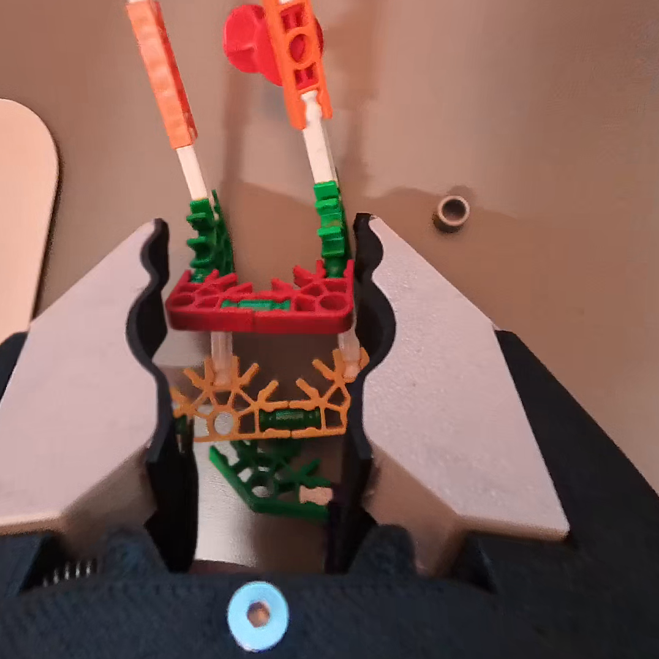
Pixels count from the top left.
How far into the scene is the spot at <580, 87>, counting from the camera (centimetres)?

15.0 cm

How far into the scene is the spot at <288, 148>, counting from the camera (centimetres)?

15.6 cm

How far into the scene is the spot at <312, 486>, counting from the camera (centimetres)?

14.3 cm

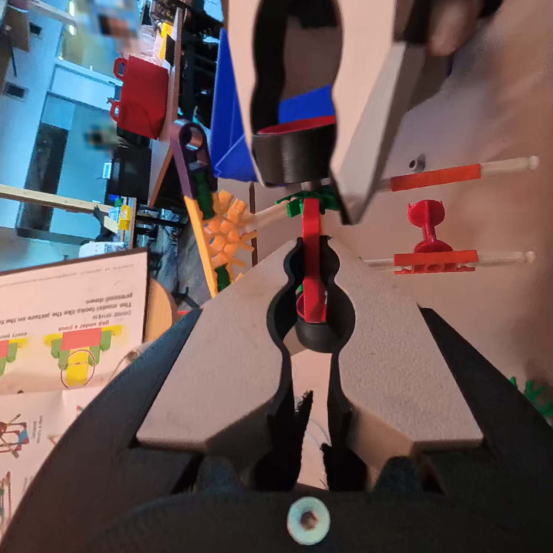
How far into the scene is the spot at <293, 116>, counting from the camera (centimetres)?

29.4 cm

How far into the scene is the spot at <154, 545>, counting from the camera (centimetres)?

4.9 cm

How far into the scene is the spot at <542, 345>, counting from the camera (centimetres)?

17.5 cm

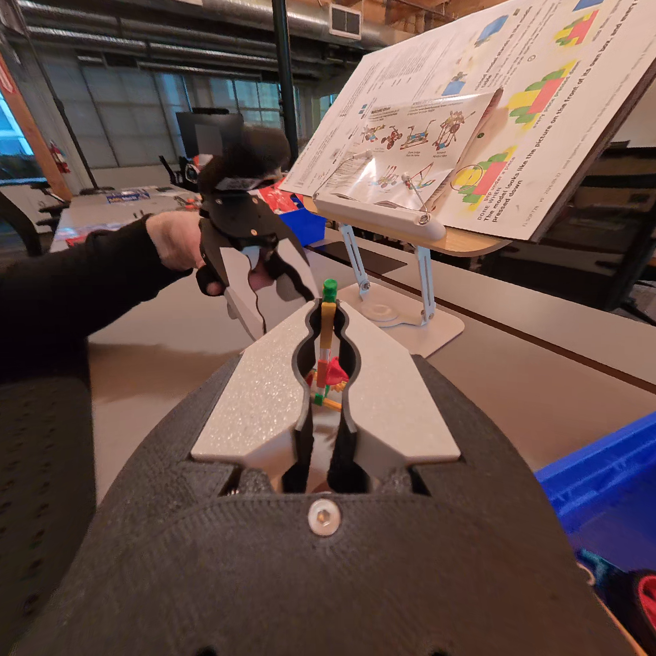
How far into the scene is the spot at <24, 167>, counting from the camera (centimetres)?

434.1 cm

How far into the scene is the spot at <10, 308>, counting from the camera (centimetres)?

31.4 cm

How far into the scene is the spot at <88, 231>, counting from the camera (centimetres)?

102.5 cm

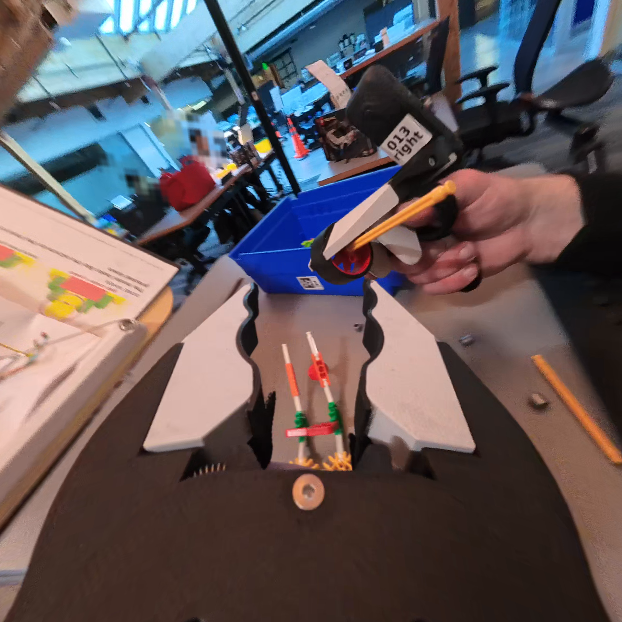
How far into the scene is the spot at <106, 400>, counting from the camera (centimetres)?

65.2 cm

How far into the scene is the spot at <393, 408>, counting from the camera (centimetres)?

6.9 cm

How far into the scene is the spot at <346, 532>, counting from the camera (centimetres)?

4.4 cm

